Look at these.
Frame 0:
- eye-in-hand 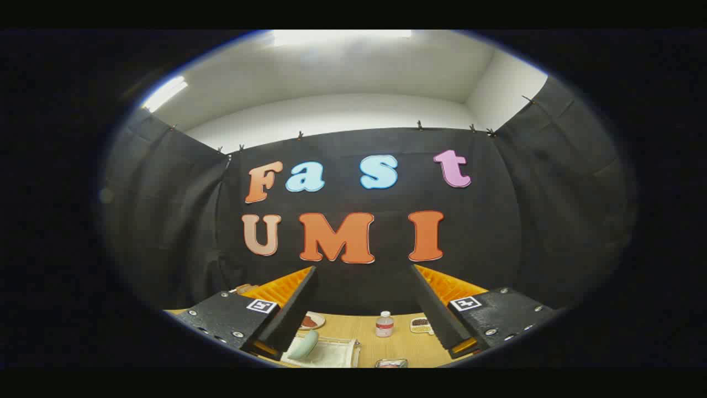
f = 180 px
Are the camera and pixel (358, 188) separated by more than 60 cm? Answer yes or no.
Yes.
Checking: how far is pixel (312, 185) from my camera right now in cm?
88.6 cm.
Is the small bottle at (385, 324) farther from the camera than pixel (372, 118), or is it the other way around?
Pixel (372, 118), I'd say.
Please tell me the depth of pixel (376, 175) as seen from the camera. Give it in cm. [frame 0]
The camera is 85.9 cm from pixel (376, 175).
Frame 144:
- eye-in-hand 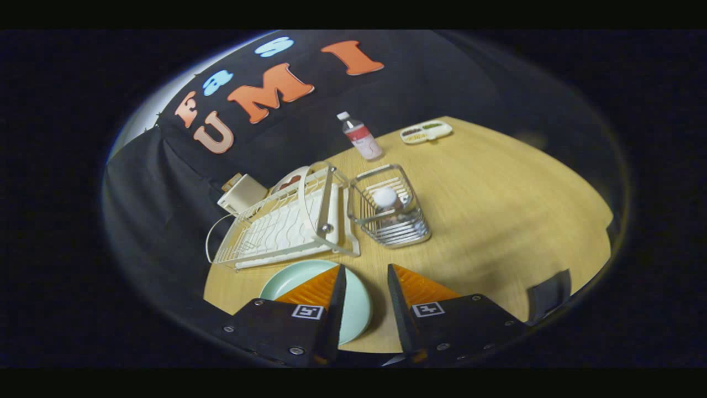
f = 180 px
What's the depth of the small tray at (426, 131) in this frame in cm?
Roughly 45.2 cm from the viewpoint.
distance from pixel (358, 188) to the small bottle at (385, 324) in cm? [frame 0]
Looks like 66.9 cm.
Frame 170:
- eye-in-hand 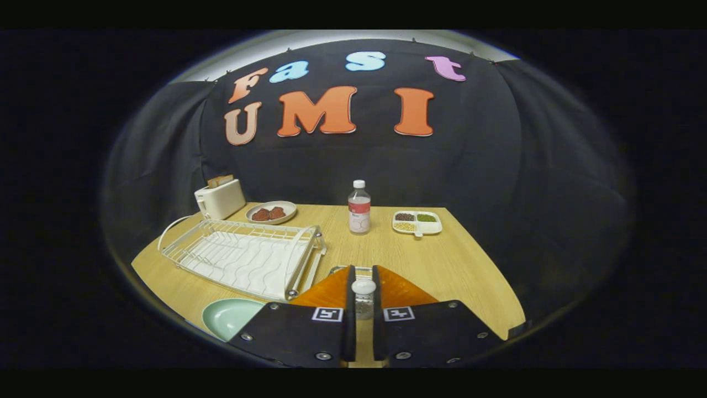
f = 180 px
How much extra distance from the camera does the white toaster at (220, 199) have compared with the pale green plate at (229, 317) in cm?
Looks like 33.5 cm.
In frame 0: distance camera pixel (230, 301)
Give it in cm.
6.7 cm or so.
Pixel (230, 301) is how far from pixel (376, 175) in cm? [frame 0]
Somewhere around 83.9 cm.
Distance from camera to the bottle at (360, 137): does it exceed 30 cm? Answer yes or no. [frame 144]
Yes.
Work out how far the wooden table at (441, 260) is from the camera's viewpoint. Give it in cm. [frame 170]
39.8 cm from the camera.
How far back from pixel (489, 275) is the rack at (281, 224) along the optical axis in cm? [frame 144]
Roughly 28.9 cm.
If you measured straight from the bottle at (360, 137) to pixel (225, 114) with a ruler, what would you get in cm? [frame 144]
Roughly 68.9 cm.
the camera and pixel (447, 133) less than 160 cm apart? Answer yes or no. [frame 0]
Yes.
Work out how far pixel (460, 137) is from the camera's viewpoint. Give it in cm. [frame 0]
About 88.0 cm.
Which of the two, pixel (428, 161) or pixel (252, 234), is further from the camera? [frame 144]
Pixel (252, 234) is further away.
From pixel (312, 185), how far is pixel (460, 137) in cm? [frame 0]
About 90.7 cm apart.
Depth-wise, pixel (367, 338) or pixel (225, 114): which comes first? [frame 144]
Should be pixel (367, 338).
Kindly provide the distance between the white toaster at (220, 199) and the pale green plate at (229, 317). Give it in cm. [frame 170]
About 51.2 cm apart.
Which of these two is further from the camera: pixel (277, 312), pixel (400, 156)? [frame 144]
Looks like pixel (400, 156).
